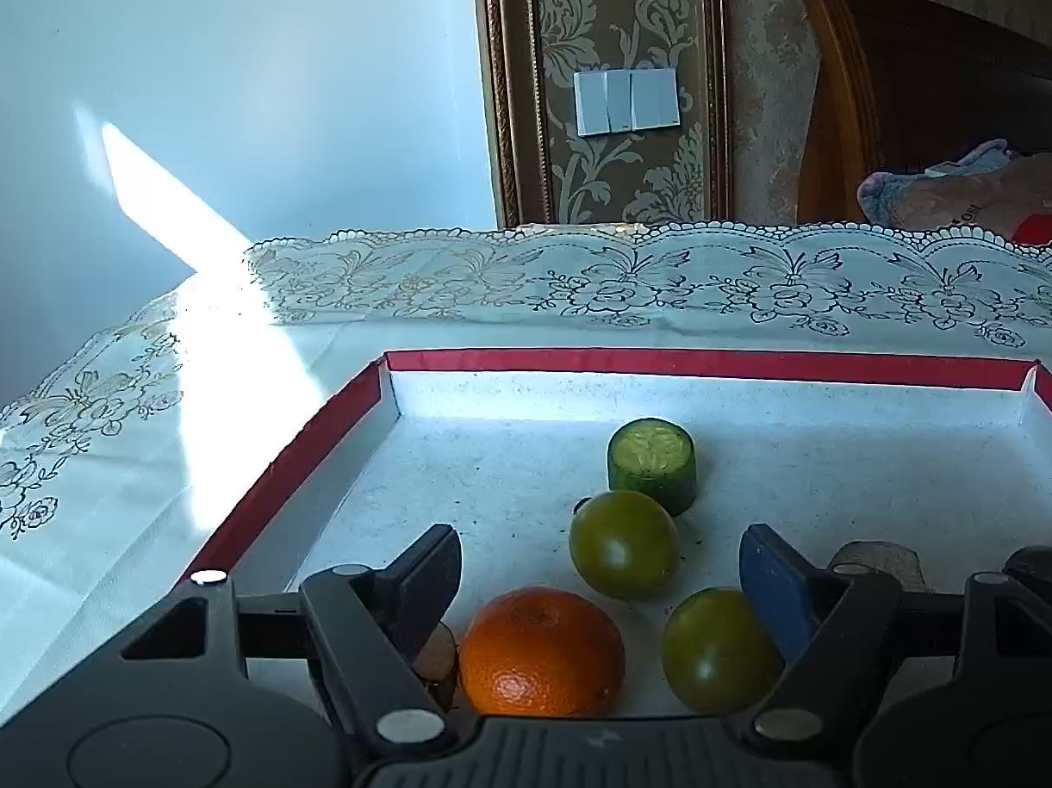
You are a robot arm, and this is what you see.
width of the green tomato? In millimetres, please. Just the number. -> 34
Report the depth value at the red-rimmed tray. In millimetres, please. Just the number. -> 276
